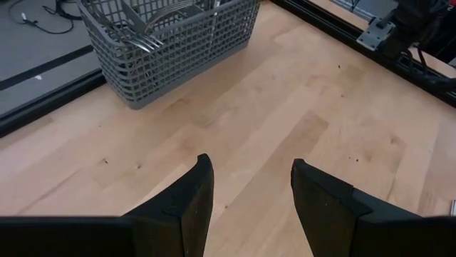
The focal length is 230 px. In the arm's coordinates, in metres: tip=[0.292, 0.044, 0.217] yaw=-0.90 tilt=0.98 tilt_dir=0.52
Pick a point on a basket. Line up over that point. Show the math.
Basket: at (201, 36)
Spot straight below the gripper: (200, 247)
Gap right in the image ≈ -0.030 m
Gap up in the image ≈ 0.302 m
Image right, in the arm's axes = (cos(yaw), sin(yaw)) = (cos(-0.90), sin(-0.90)) = (0.622, -0.783)
Image up, in the arm's axes = (-sin(yaw), cos(yaw)) = (0.783, 0.622)
Move = gap right · image right + gap up · image up = -0.030 · (0.622, -0.783) + 0.302 · (0.783, 0.622) = (0.218, 0.211) m
New position = tip + move = (0.292, 0.044) + (0.218, 0.211) = (0.510, 0.255) m
Length of the move = √(0.218² + 0.211²) = 0.303 m
Lined up before the move (within 0.02 m)? 0.303 ≥ 0.02, so no
